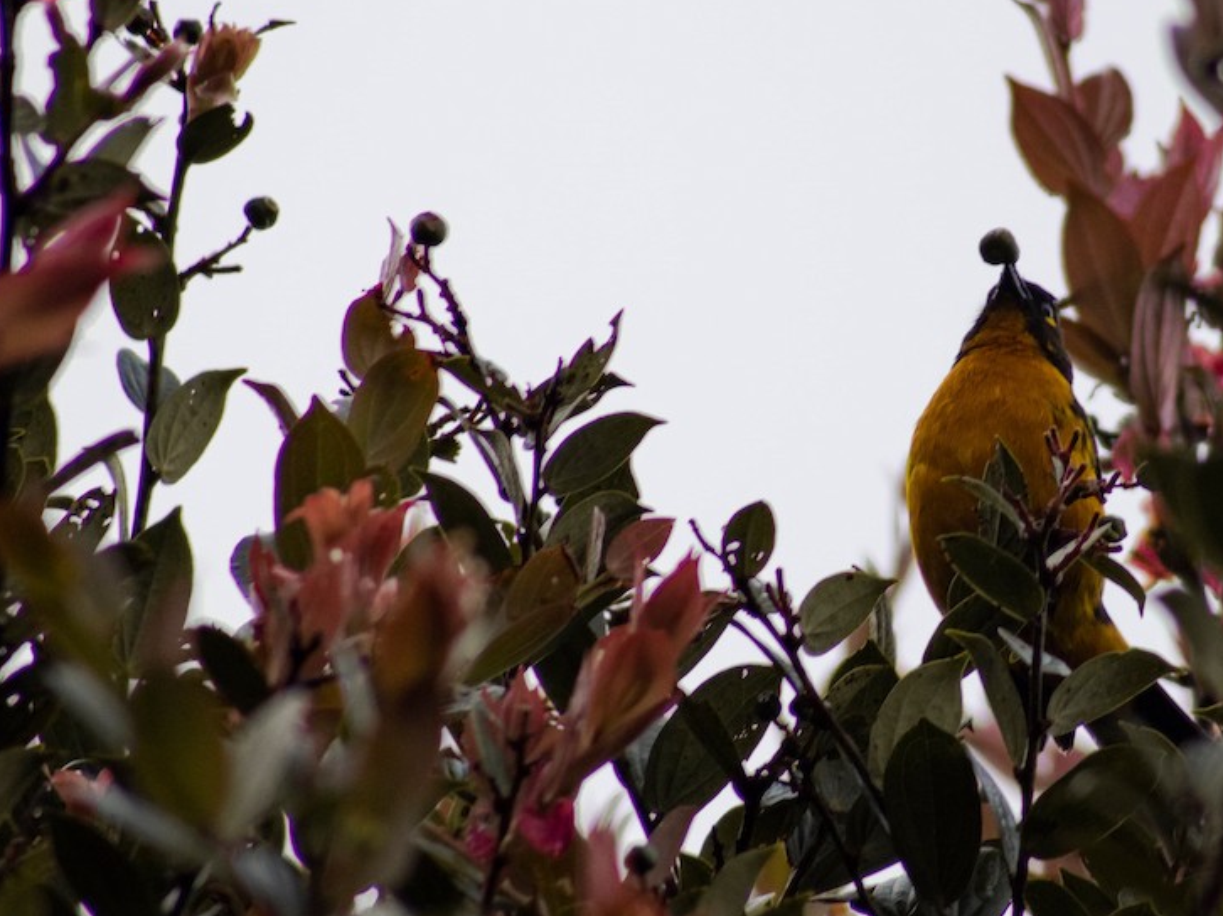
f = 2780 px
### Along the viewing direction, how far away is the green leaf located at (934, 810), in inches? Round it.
33in.

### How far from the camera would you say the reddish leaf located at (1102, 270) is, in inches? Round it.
26in.

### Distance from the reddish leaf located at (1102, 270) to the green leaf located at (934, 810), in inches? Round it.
9in.

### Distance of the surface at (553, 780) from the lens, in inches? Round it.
27in.

